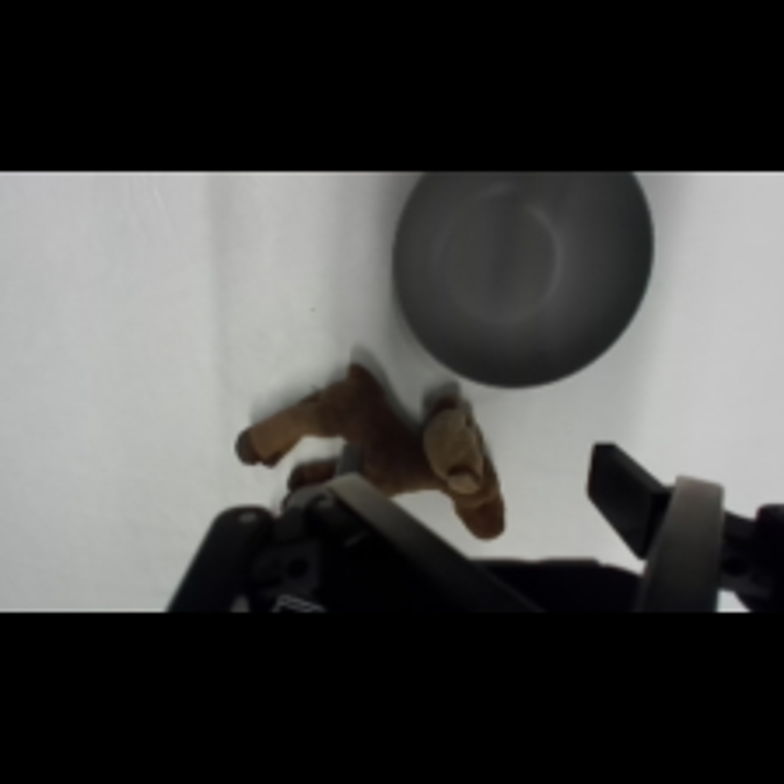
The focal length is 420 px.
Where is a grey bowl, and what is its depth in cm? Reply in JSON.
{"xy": [509, 278], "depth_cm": 34.9}
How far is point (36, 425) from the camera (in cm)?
38.5
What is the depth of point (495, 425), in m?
0.383
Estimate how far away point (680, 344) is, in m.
0.365
